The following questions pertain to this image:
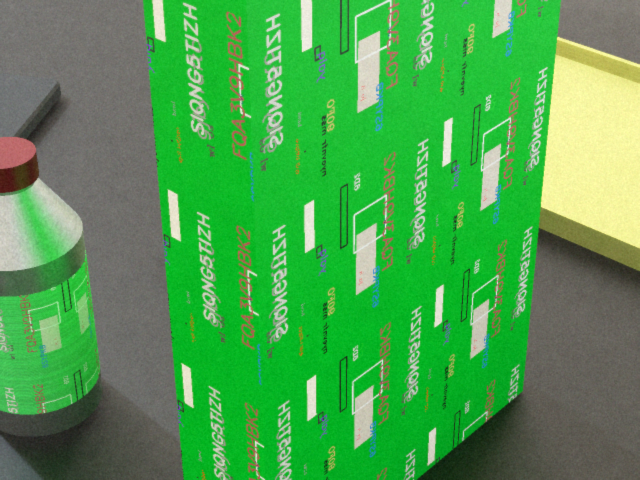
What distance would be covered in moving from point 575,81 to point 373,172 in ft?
1.669

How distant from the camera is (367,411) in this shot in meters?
0.622

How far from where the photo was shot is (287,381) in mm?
563

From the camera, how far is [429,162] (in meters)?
0.582

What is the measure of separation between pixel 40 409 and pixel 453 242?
233 millimetres

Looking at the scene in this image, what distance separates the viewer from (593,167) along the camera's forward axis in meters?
0.924

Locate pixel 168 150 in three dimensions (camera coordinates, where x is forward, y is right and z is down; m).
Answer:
(0.525, -0.057, -0.034)

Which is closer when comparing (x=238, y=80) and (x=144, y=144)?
(x=238, y=80)

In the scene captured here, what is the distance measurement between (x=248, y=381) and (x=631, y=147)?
1.552ft

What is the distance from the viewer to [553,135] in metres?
0.959

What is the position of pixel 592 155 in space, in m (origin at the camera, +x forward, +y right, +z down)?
(0.937, 0.184, -0.057)

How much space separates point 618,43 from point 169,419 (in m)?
0.536

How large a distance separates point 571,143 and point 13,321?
1.434ft

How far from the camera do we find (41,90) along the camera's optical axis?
1.000m

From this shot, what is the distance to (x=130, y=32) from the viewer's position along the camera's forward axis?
1106 millimetres

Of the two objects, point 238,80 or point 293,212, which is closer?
point 238,80

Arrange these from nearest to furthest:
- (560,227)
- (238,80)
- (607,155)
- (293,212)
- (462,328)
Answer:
(238,80), (293,212), (462,328), (560,227), (607,155)

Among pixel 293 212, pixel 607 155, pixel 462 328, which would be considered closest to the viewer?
pixel 293 212

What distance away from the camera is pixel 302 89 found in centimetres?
49.8

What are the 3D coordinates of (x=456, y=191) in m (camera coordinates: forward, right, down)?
(0.608, 0.060, -0.021)

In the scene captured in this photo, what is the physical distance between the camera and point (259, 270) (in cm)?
52.0

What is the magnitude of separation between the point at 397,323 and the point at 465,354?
7.3 centimetres

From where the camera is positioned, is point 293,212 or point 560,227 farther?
point 560,227
